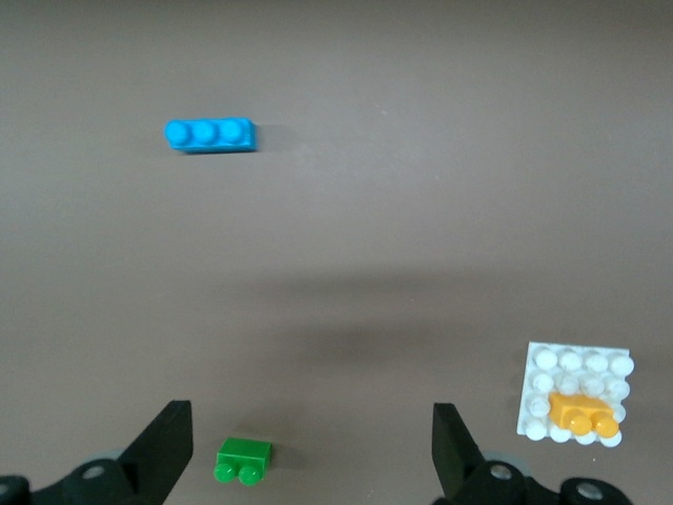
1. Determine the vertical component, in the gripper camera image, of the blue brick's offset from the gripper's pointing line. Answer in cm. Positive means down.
-17.5
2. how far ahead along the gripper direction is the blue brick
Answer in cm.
31.3
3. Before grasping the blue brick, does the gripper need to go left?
Yes
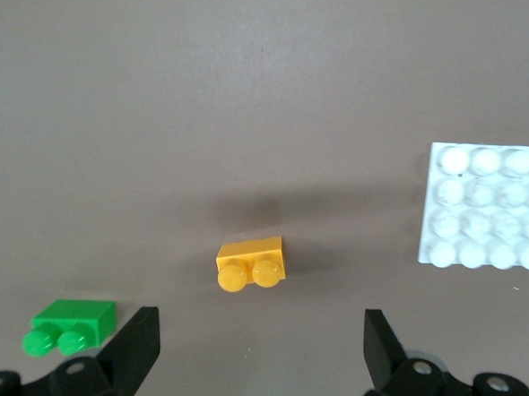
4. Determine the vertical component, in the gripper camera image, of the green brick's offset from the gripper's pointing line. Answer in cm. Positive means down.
8.7
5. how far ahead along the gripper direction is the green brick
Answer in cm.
15.7
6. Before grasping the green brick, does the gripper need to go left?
Yes
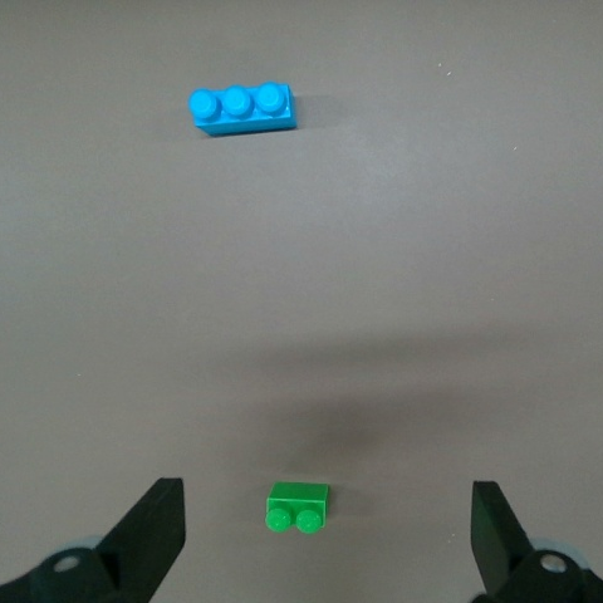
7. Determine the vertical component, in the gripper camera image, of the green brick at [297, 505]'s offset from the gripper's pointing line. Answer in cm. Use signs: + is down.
17.8
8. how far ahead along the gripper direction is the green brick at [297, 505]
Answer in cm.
33.4
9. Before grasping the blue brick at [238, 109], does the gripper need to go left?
Yes
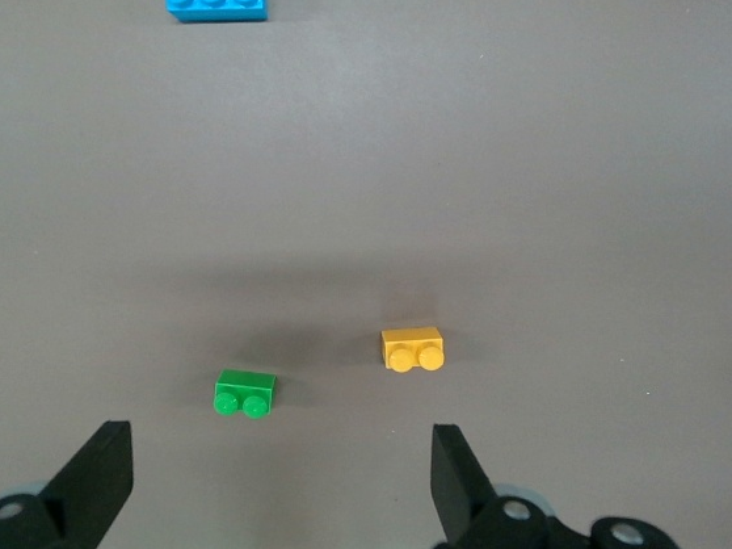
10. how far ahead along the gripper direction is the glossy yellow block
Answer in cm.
37.3
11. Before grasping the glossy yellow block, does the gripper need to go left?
No
